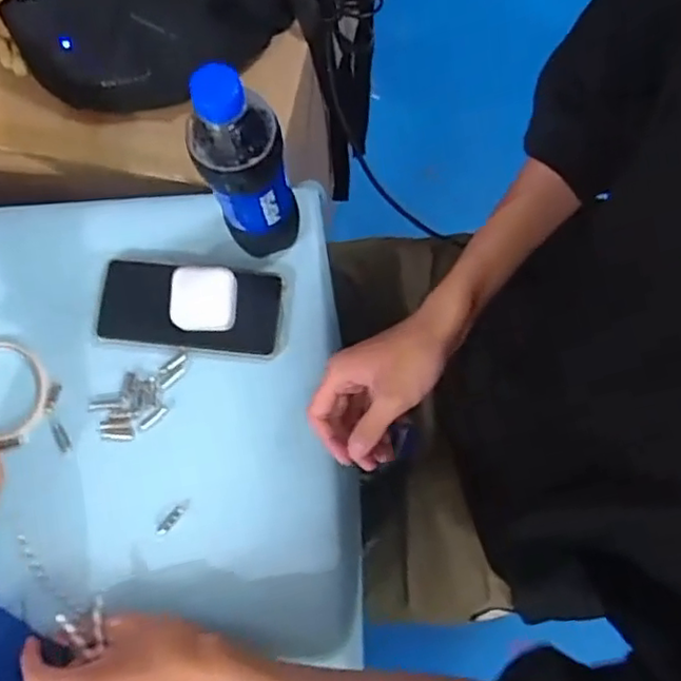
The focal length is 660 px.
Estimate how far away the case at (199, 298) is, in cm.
58.4
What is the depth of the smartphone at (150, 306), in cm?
59.0
